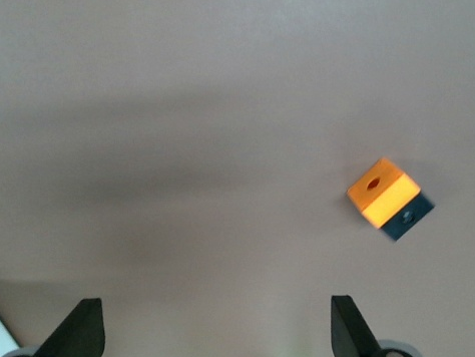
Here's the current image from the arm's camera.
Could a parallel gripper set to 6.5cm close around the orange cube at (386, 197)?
no
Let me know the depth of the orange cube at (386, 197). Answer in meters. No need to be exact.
around 0.48m
